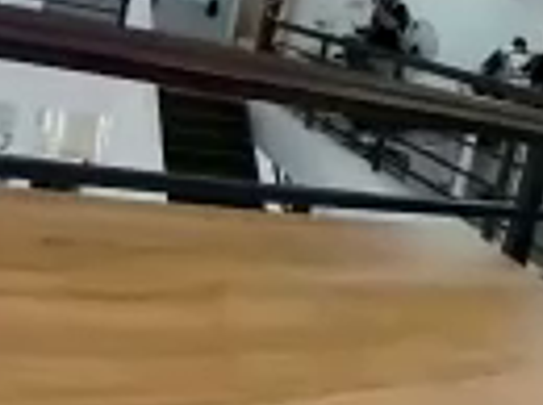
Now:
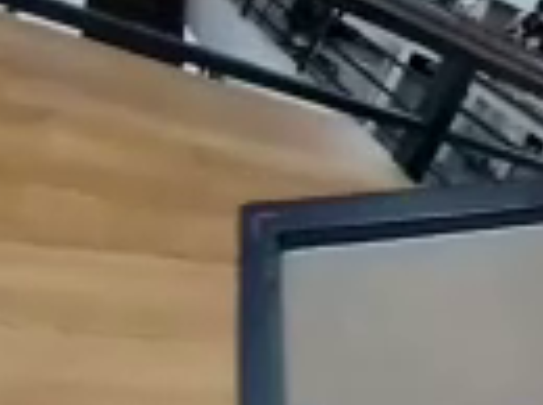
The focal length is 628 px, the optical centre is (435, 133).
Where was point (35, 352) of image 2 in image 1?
out of view
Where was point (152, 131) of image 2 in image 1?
[306, 281]
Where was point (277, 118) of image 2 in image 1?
[394, 241]
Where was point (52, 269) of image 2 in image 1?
out of view
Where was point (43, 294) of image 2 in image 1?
out of view
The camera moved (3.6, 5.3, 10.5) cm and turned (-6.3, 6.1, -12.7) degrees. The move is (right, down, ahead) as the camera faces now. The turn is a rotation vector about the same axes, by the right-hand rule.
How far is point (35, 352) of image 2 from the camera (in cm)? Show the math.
Match in image 1: out of view, so can't triangulate
Depth ~ 29.2 cm
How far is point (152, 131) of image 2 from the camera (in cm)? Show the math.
Match in image 1: (306, 281)
Lens distortion: too large to triangulate
Depth ~ 61.6 cm
